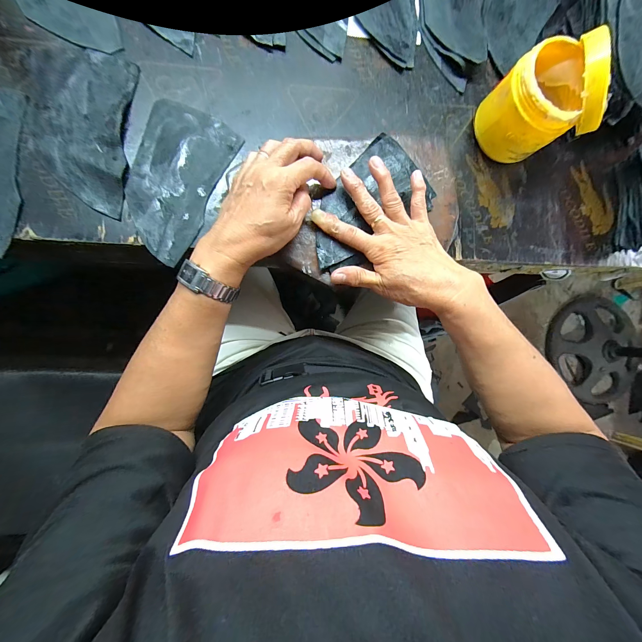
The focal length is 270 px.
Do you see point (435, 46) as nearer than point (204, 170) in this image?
No

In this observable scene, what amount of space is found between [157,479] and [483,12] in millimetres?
661

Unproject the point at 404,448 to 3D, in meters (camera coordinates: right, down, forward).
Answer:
(0.060, 0.092, 0.197)

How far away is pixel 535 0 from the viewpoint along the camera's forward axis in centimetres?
38.0

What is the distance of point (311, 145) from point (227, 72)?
14.6 centimetres

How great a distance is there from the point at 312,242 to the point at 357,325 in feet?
0.88

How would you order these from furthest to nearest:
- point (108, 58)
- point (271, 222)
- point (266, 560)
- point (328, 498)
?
1. point (108, 58)
2. point (271, 222)
3. point (328, 498)
4. point (266, 560)

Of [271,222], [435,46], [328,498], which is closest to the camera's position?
[328,498]

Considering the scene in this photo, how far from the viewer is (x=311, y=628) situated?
0.394ft

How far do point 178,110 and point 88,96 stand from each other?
86 mm

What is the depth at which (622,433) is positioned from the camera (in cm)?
120.9

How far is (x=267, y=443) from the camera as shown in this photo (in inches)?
7.70

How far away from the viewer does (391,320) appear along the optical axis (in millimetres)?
535

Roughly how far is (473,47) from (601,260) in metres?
0.34

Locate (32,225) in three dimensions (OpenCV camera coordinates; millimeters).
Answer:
(-290, -95, 273)

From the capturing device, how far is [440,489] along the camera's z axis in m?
0.17

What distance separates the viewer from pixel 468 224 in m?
0.36

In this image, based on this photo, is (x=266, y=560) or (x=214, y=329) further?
(x=214, y=329)

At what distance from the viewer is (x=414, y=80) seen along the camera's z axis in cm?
35.6

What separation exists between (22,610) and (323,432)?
169 mm

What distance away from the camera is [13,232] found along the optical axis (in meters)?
0.27

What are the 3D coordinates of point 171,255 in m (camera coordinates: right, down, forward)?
(-0.163, -0.071, 0.296)

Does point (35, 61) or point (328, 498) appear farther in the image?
point (35, 61)
